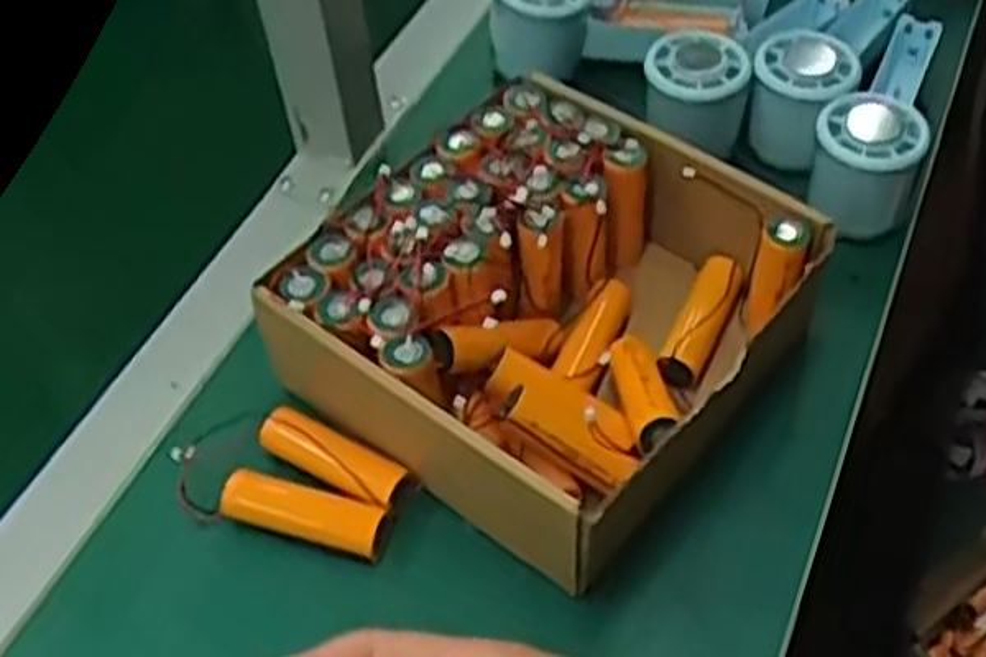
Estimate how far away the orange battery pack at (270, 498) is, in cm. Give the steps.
Edges: (171, 450), (394, 502)
Real size: about 10.0 cm
Size in pixels = sqrt((394 - 171)^2 + (502 - 450)^2) = 229 px
Focal length: about 1160 px
Distance = focal length * real size / size in pixels = 1160 * 10.0 / 229 = 50.7 cm
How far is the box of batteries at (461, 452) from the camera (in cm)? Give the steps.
Edges: (715, 157), (431, 493)
Real size: about 20.4 cm
Size in pixels = sqrt((715 - 431)^2 + (493 - 157)^2) = 440 px
Distance = focal length * real size / size in pixels = 1160 * 20.4 / 440 = 53.8 cm
